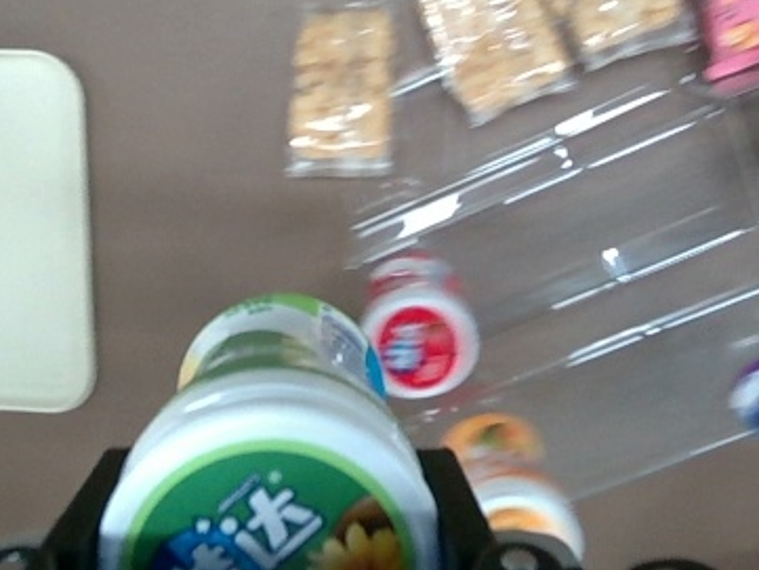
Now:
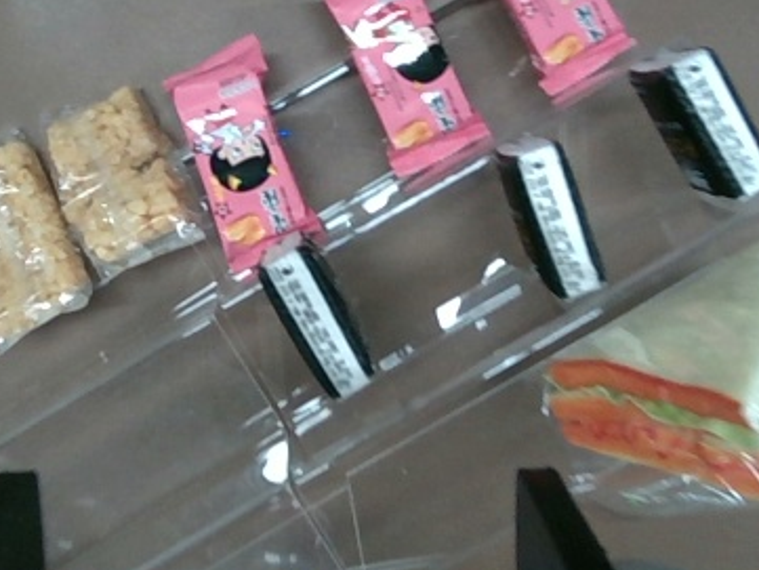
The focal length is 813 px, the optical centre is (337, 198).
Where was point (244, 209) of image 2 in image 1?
[748, 14]
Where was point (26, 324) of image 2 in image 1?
[508, 101]
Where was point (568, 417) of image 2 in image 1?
out of view
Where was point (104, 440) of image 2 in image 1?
[522, 225]
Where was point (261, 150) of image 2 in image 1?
out of view
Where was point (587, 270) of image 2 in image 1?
out of view
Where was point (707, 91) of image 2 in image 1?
out of view
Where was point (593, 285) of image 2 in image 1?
out of view
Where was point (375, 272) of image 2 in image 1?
out of view
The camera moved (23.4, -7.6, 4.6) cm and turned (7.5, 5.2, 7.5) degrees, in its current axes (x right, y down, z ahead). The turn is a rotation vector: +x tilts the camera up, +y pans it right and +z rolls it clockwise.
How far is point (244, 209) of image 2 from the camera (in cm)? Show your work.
In image 1: (748, 14)
Lens distortion: small
With the camera's turn undone = (748, 14) rotated by (-7.5, -5.2, -7.5) degrees = (632, 84)
Parallax in x = 632 - 244 = 388 px
Pixels from centre = 632 - 337 = 295 px
Depth = (focal length × move right - pixels from centre × move ahead) / parallax = (813 × 23.4 - 295 × 4.6) / 388 = (19024.2 - 1357) / 388 = 17667.2 / 388 = 45.5 cm
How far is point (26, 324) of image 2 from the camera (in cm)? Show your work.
In image 1: (508, 101)
Lens distortion: small
With the camera's turn undone = (508, 101) rotated by (-7.5, -5.2, -7.5) degrees = (424, 192)
Parallax in x = 424 - 26 = 398 px
Pixels from centre = 424 - 337 = 87 px
Depth = (focal length × move right - pixels from centre × move ahead) / parallax = (813 × 23.4 - 87 × 4.6) / 398 = (19024.2 - 400.2) / 398 = 18624 / 398 = 46.8 cm
